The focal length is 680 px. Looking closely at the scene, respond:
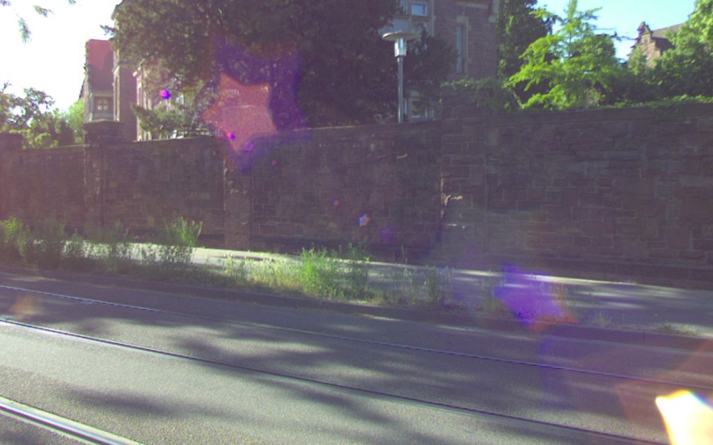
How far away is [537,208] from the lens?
10097 mm

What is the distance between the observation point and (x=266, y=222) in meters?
13.0

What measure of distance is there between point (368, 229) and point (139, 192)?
20.3 ft

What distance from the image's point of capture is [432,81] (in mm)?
19747

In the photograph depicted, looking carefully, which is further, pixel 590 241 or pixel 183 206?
pixel 183 206

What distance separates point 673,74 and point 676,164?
70.3 meters

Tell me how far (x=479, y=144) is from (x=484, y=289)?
8.03 feet

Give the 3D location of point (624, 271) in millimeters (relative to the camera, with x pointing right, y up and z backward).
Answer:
(3524, -611, -9442)

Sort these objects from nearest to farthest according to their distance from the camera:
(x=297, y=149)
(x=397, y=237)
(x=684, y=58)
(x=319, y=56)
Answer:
(x=397, y=237) → (x=297, y=149) → (x=319, y=56) → (x=684, y=58)

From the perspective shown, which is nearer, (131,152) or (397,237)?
(397,237)

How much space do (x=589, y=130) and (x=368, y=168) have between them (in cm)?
363

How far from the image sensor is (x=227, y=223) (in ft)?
44.0

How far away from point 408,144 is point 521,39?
2200 inches

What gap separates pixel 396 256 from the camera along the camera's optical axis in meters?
11.3

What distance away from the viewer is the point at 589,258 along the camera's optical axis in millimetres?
9722

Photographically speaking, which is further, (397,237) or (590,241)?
(397,237)

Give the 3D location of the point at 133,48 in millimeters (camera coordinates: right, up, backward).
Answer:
(-6770, 5106, -19757)

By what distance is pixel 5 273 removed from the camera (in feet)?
37.7

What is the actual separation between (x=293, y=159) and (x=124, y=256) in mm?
3634

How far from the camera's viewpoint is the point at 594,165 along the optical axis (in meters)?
9.63

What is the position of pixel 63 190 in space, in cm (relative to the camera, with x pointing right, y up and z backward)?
(-741, 76, -1659)

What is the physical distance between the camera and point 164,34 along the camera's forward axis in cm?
1786

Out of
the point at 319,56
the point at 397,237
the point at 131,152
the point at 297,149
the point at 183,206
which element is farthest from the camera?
the point at 319,56
